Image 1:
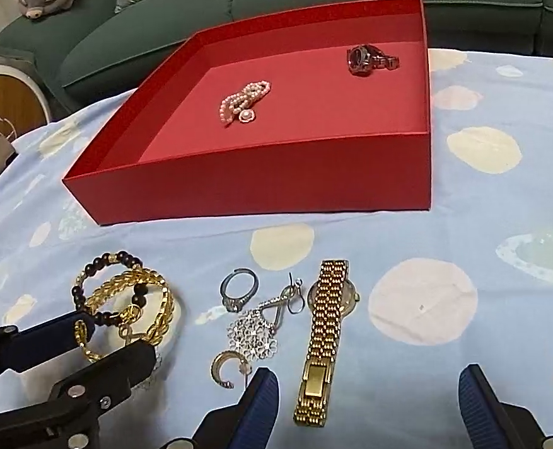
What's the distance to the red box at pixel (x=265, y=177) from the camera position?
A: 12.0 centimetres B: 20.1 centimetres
B: 20.1 centimetres
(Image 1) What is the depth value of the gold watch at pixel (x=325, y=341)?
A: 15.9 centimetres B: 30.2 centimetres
A: 15.9 centimetres
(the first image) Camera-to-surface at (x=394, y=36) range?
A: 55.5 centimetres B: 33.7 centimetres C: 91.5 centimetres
B: 33.7 centimetres
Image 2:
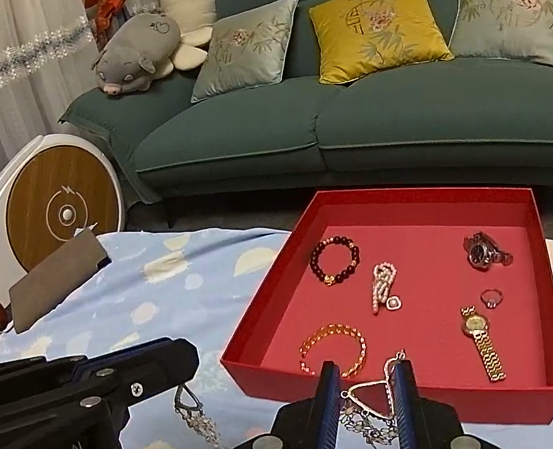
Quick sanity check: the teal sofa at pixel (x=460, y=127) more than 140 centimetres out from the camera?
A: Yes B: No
B: No
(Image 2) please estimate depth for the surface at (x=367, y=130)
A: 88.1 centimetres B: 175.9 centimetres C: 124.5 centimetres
A: 88.1 centimetres
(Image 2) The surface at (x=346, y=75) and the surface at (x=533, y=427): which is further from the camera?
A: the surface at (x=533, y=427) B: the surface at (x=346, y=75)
B: the surface at (x=346, y=75)
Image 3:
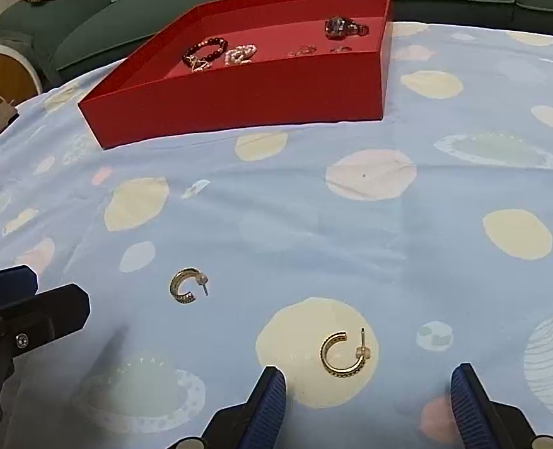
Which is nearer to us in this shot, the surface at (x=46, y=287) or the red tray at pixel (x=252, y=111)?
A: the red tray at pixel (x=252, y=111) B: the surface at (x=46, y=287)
B: the surface at (x=46, y=287)
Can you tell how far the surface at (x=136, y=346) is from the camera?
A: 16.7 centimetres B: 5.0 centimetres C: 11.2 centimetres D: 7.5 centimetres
A: 16.7 centimetres
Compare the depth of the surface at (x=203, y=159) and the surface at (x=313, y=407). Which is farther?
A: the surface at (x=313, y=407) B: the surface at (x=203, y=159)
B: the surface at (x=203, y=159)
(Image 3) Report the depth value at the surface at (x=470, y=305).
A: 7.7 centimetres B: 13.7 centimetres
B: 13.7 centimetres
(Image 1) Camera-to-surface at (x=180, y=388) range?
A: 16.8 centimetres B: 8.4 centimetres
A: 16.8 centimetres
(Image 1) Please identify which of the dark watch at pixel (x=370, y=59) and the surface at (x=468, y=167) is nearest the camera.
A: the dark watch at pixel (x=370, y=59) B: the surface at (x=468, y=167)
B: the surface at (x=468, y=167)
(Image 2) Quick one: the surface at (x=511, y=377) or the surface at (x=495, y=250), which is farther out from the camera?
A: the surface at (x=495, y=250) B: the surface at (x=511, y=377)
A: the surface at (x=495, y=250)
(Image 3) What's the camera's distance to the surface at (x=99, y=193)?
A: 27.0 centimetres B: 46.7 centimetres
A: 27.0 centimetres
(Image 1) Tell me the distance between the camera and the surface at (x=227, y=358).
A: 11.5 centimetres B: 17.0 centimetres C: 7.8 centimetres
B: 17.0 centimetres
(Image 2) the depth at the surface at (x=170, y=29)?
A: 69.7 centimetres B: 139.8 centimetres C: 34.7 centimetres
B: 139.8 centimetres
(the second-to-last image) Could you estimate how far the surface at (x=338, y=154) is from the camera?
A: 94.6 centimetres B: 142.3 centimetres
A: 94.6 centimetres
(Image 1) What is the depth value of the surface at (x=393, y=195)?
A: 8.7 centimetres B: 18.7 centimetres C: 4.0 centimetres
B: 18.7 centimetres
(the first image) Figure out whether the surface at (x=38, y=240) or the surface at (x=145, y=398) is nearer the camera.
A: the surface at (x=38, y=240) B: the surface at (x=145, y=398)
B: the surface at (x=145, y=398)
